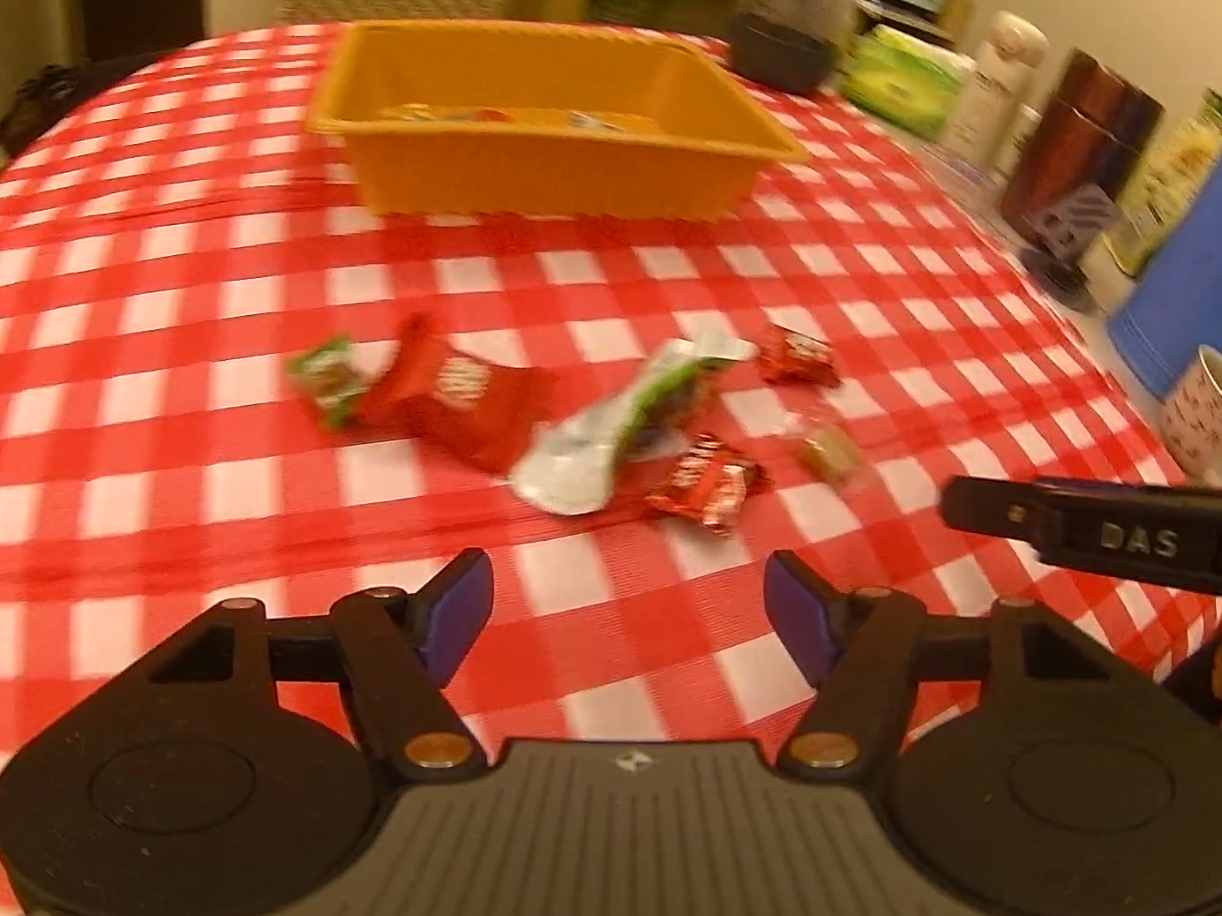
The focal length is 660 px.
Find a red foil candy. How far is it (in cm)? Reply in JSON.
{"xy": [710, 482], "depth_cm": 24.6}
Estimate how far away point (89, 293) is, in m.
0.25
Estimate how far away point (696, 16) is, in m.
1.41
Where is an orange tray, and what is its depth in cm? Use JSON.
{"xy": [691, 143], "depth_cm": 32.3}
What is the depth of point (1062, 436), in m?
0.34
